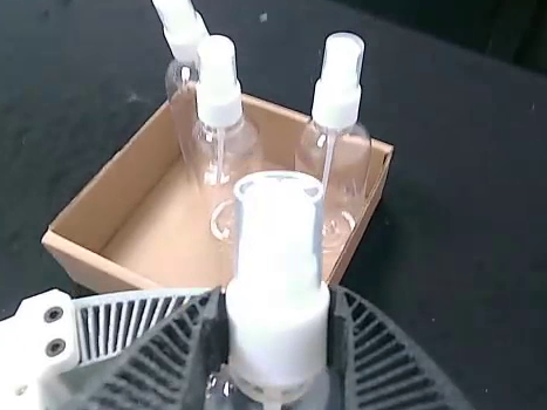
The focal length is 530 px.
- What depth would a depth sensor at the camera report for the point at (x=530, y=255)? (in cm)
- The point at (x=530, y=255) sits about 32.8 centimeters away.
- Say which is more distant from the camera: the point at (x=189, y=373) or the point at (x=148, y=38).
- The point at (x=148, y=38) is further away.
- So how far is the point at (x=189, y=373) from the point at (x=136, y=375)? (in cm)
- I'd say 0.9 centimeters.
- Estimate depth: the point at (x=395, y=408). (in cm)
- Somewhere near 8.9 centimeters.
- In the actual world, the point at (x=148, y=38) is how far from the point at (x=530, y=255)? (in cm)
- I'd say 34.3 centimeters.
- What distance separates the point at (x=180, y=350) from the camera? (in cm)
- Looks like 10.7 centimeters.
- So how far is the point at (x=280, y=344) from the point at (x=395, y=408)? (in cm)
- I'd say 3.6 centimeters.
